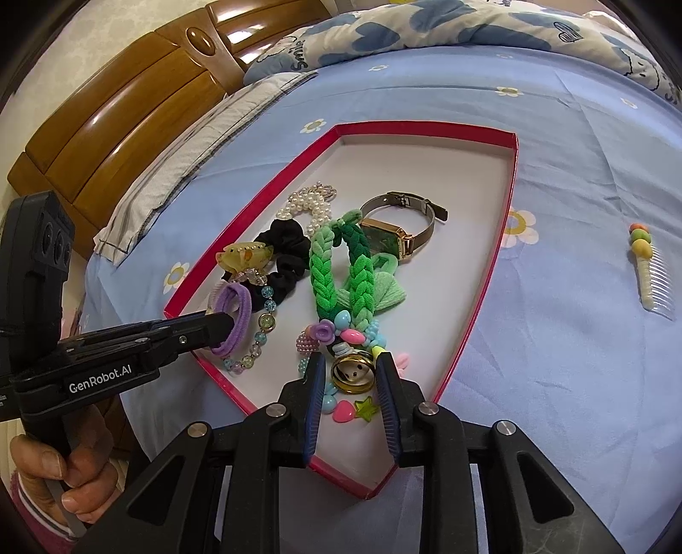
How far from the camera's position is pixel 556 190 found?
0.156 meters

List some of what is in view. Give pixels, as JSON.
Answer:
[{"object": "wooden headboard", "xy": [128, 127]}, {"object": "bead bracelet", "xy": [327, 336]}]

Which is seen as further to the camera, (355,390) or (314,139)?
(314,139)

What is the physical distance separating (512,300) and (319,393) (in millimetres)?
117

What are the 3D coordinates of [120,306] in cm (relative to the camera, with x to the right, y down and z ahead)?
(-34.5, 2.1, 29.0)

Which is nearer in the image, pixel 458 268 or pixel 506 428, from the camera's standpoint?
pixel 506 428

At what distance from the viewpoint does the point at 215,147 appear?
0.485 metres

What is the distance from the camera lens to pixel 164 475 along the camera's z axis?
4.5 centimetres

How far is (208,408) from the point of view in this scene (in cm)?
15.4

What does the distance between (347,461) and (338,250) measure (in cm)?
14.2

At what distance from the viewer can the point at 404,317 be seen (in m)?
0.149

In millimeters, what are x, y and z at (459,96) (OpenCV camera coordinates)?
(165, -288, 278)

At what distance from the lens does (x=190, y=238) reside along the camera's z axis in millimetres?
298

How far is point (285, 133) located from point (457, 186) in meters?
0.335

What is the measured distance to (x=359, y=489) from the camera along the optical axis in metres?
0.085

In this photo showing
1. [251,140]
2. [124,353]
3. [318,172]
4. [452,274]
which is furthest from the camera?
[251,140]

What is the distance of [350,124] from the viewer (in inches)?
10.59

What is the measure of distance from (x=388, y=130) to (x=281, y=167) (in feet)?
0.481
